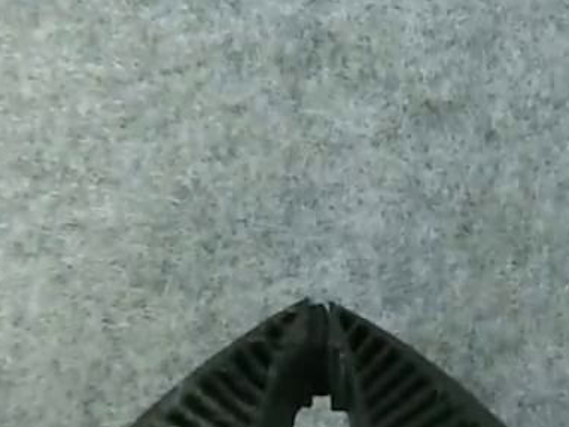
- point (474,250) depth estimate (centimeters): 15.0
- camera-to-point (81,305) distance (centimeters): 16.3
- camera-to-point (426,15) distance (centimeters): 15.5
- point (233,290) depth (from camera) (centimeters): 15.8
